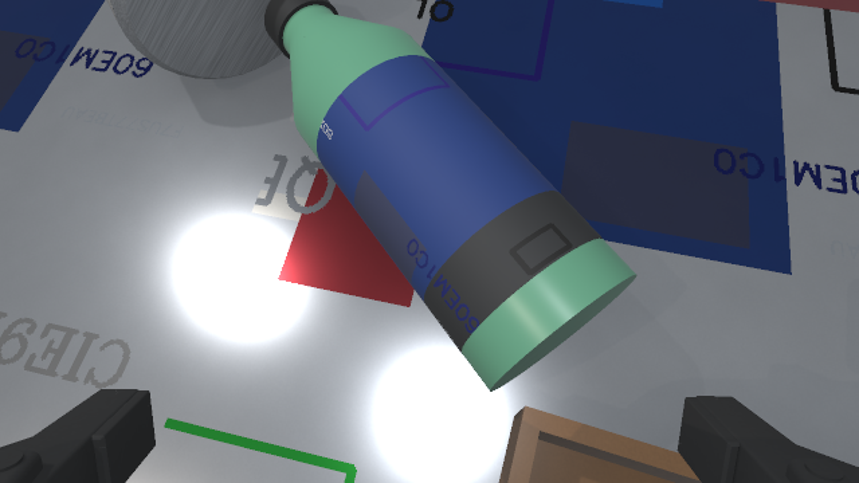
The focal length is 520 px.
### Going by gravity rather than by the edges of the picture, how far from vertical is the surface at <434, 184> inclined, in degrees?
71

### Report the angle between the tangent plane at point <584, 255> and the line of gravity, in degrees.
67

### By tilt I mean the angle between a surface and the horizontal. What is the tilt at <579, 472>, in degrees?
0

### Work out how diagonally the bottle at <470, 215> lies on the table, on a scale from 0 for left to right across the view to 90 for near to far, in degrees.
55

